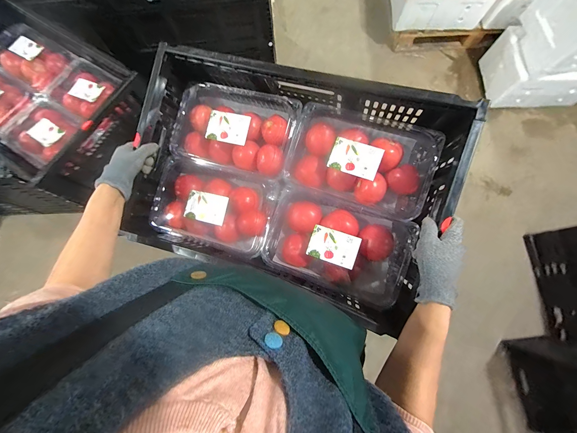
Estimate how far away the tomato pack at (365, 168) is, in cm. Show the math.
Edge pixels: (292, 141), (432, 181)
True span ≈ 29.7 cm
Span in the image = sqrt((432 - 292)^2 + (181 - 141)^2) = 146 px
Focal length ≈ 250 px
Distance from the camera = focal length * true span / span in the image = 250 * 29.7 / 146 = 50.9 cm
